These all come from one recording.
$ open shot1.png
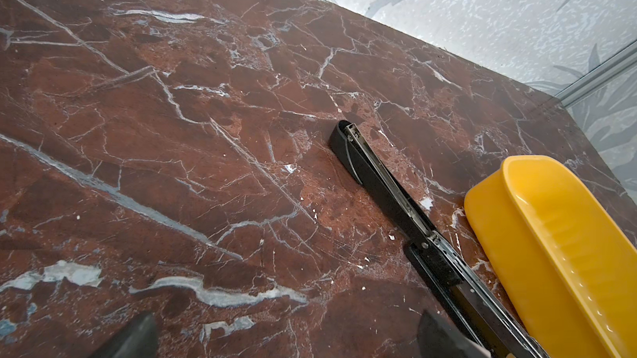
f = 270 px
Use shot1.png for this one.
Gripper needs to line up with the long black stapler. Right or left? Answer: Right.
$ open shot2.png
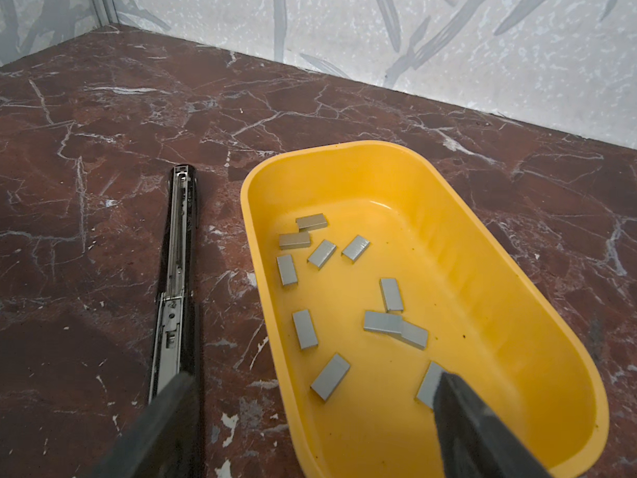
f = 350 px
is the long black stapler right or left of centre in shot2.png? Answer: Left.
